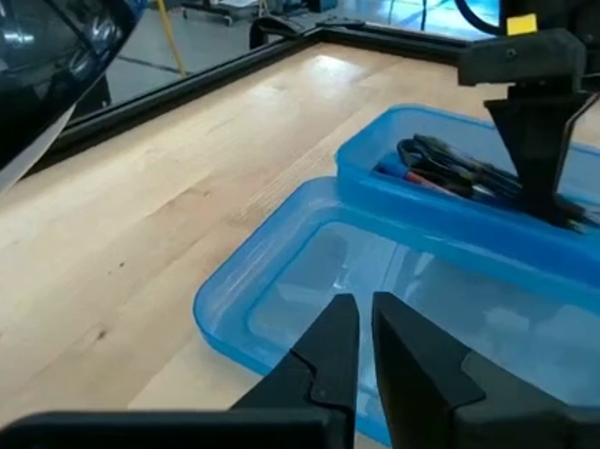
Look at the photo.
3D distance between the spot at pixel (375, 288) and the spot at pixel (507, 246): 8 cm.
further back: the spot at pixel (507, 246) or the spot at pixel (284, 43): The spot at pixel (284, 43).
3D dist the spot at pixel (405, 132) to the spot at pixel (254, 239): 19 cm.
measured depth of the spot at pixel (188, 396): 21 cm.
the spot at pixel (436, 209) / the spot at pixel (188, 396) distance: 18 cm.
